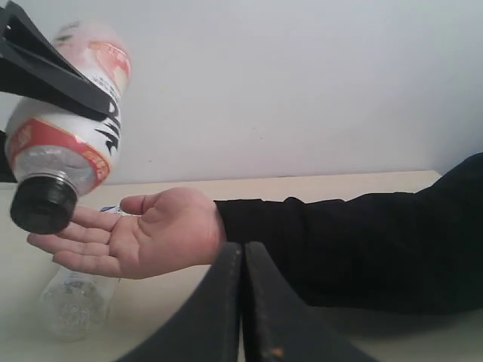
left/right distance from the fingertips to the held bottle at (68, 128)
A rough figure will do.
86 millimetres left
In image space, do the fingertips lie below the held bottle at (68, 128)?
yes
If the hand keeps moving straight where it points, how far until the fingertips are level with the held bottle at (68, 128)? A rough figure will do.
about 82 millimetres
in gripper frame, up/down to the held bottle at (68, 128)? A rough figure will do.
26 millimetres up
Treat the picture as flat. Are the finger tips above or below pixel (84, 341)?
above
